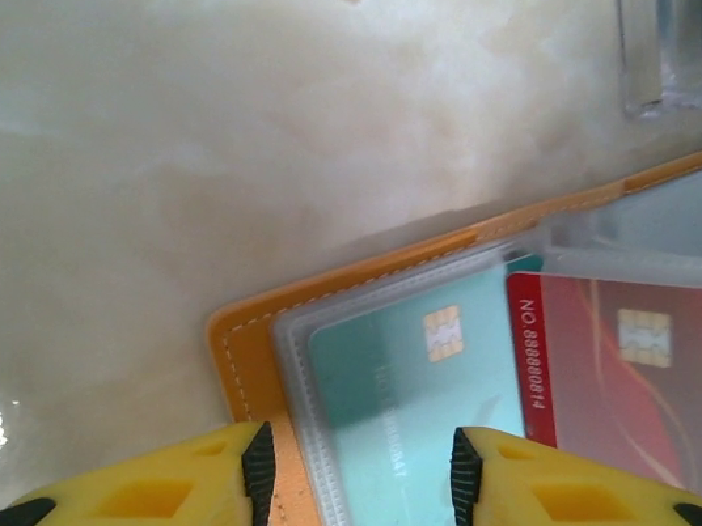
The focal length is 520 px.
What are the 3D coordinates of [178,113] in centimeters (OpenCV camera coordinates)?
(-2.9, -2.5, 8.6)

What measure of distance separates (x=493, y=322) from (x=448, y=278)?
1.5 cm

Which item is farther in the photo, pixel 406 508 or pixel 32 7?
pixel 406 508

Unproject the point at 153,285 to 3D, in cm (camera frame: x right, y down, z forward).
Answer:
(-3.5, 0.4, 9.1)

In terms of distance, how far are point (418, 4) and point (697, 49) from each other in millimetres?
74

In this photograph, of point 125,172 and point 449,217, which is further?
point 449,217

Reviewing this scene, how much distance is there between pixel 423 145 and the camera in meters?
0.10

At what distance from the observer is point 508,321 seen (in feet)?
0.38

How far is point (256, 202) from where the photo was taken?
95 millimetres

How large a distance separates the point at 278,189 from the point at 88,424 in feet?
0.18

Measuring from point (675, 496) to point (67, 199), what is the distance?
3.84 inches

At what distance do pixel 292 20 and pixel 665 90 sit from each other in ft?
0.32

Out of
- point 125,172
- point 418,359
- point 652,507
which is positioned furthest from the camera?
point 418,359

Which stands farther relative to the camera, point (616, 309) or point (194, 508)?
point (616, 309)

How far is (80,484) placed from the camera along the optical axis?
0.223 ft

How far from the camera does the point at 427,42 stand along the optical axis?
0.329 ft

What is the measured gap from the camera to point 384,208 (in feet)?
0.34

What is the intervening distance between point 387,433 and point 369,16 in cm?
8.5

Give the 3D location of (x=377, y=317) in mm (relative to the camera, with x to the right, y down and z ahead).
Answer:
(6, 11, 105)

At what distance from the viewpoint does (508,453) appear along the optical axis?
78 millimetres

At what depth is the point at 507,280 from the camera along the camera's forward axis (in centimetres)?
11.2

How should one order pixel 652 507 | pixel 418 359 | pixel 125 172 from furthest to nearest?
pixel 418 359
pixel 125 172
pixel 652 507

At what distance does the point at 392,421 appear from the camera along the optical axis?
0.367 feet
